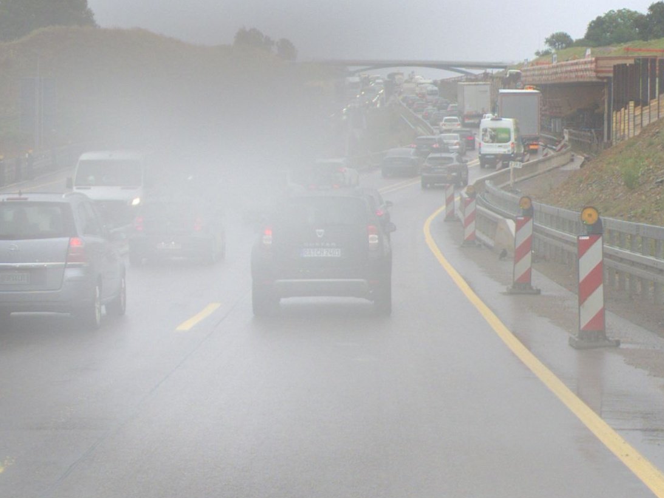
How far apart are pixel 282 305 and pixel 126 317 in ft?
9.65

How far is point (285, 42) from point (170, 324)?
3755mm

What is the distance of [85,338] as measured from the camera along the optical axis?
23324 millimetres

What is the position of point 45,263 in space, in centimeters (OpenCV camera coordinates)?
(-318, 16, 2321)

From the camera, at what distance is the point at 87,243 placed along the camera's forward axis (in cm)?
2342

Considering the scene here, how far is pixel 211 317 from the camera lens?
26.2 meters

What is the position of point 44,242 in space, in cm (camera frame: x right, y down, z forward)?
(-320, -8, 2324)

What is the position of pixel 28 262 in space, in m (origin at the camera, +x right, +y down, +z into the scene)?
(-3.37, 0.15, 23.19)

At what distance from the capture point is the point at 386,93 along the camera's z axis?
25903mm

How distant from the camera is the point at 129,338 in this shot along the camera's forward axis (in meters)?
23.1

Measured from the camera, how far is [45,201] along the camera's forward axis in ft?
77.2

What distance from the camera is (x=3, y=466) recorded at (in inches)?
481

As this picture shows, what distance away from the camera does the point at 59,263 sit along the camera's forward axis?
915 inches

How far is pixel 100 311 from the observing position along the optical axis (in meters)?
23.5
